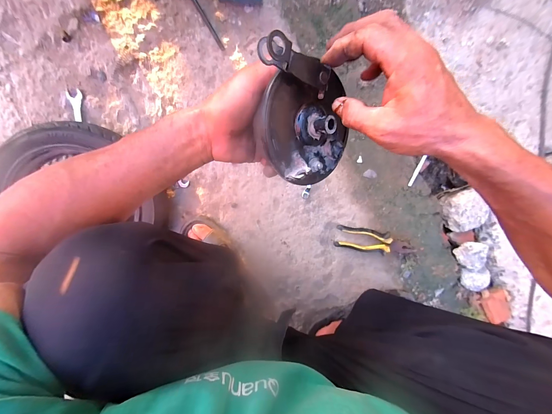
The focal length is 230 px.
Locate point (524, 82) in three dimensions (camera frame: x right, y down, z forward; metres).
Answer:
(0.558, -0.279, 0.522)

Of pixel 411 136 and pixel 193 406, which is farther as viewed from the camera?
pixel 411 136

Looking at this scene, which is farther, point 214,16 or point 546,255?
point 214,16

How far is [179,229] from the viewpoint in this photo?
1.929ft

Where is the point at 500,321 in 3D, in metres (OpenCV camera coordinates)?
(0.593, 0.302, 0.615)

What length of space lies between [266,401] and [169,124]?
271 millimetres

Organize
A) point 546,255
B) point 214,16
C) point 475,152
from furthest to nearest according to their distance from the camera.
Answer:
1. point 214,16
2. point 546,255
3. point 475,152

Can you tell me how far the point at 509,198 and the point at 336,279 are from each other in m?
0.455

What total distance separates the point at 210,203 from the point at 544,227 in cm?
54.9

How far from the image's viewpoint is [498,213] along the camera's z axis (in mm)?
223

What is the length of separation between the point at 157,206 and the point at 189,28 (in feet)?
1.349

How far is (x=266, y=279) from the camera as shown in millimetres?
592

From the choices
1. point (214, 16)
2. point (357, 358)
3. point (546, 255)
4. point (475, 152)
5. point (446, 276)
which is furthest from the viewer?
point (446, 276)

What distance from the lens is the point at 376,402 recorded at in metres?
0.234

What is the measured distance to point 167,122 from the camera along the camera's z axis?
235mm

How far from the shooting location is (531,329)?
1.977 ft

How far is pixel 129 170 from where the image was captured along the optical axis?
0.235m

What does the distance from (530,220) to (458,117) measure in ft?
0.365

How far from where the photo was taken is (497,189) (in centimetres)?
20.5

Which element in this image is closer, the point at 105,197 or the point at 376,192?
the point at 105,197

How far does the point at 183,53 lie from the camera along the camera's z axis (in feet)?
1.734

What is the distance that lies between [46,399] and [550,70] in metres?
0.933

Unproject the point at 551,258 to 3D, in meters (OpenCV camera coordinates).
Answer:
(0.250, 0.046, 0.212)
